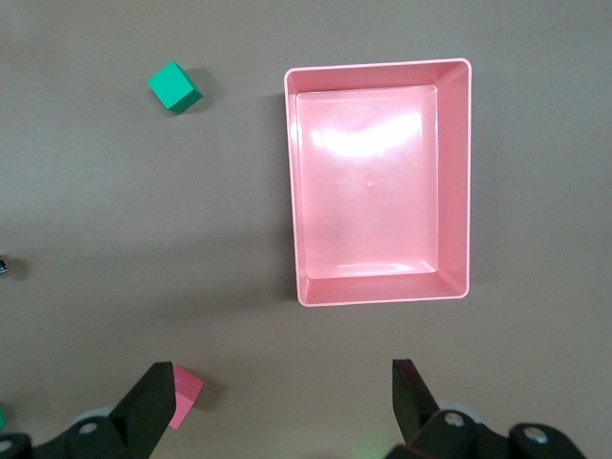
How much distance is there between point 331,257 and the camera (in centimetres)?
61.7

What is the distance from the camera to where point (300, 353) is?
0.646 meters

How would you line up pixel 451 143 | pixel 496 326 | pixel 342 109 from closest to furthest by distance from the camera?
pixel 451 143 < pixel 342 109 < pixel 496 326

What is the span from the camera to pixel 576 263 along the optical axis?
60.9 cm

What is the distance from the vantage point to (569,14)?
1.774ft

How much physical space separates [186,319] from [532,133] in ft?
2.101

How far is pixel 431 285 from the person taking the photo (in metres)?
0.562

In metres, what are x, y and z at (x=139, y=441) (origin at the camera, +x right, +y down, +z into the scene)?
(-0.055, 0.068, 0.118)

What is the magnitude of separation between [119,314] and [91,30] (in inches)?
17.95

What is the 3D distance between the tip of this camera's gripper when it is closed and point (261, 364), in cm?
52.2

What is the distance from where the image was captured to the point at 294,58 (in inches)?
22.00

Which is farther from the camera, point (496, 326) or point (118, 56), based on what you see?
point (496, 326)

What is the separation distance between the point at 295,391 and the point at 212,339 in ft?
0.569

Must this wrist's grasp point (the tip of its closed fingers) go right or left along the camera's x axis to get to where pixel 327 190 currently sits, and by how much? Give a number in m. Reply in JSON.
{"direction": "right", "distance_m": 0.041}

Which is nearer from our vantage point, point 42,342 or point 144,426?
point 144,426

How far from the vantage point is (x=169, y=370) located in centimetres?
14.8

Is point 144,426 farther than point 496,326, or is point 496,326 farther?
point 496,326

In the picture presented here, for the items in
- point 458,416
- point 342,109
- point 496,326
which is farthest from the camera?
point 496,326

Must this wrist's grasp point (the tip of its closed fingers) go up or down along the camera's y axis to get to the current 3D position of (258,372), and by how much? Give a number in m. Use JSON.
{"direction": "down", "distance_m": 0.191}

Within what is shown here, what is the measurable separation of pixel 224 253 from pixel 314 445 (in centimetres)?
39.3

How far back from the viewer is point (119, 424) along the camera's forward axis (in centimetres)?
11.2

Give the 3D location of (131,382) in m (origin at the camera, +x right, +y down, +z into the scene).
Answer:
(-0.318, 0.272, 0.660)

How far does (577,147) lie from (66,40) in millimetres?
806

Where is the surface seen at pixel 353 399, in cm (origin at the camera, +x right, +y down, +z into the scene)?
(8.0, 30.2, 66.0)

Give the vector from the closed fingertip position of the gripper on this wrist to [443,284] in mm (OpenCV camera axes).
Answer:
(216, 22, 399)

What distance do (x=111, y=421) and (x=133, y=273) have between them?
56.6 centimetres

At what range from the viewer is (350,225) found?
606mm
